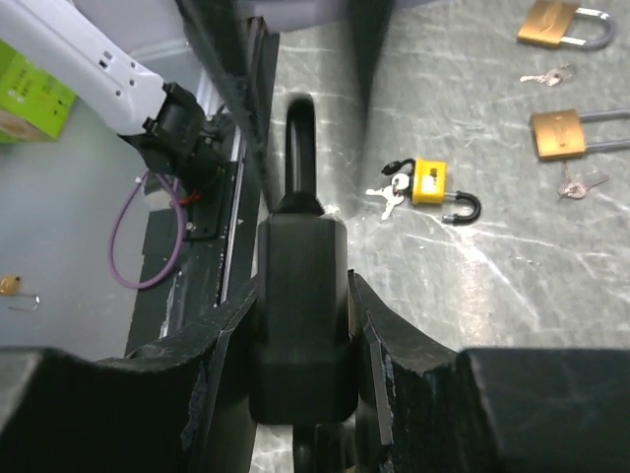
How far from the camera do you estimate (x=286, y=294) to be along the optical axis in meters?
0.10

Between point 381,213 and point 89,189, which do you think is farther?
point 89,189

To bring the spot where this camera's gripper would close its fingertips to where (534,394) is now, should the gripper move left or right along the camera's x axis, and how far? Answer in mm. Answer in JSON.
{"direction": "right", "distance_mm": 23}

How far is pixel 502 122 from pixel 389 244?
202mm

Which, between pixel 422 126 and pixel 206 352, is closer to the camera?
pixel 206 352

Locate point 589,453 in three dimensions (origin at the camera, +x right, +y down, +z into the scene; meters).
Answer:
(0.020, 0.016, 0.029)

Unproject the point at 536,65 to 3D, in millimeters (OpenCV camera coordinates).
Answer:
(267, -210, 476)

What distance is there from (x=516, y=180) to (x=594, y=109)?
0.12 metres

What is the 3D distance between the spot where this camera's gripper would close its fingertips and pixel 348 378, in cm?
5.5

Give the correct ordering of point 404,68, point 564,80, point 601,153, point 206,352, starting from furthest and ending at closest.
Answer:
point 404,68, point 564,80, point 601,153, point 206,352

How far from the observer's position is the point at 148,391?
0.05 metres

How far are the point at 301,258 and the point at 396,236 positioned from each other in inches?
13.82

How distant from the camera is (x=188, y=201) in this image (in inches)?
20.80

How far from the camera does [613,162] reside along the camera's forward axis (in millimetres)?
409

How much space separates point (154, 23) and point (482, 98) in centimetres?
56.3

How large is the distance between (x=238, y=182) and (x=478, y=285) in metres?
0.34

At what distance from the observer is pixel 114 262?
0.54 m

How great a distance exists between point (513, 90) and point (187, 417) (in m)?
0.53

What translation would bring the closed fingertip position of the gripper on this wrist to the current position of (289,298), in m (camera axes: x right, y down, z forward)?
(-0.003, -0.002, -0.048)

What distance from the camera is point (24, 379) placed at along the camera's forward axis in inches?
1.32

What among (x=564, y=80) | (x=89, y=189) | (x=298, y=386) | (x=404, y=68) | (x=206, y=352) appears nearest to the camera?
(x=206, y=352)

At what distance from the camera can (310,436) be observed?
97 mm

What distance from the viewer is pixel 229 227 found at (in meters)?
0.52

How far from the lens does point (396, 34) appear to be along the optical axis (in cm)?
55.7

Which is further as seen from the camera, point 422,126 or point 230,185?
point 230,185

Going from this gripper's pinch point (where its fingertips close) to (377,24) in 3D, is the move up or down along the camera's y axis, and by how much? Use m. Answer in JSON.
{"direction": "up", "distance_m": 0.070}

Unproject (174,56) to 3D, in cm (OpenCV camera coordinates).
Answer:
(-25.9, -31.1, 67.4)
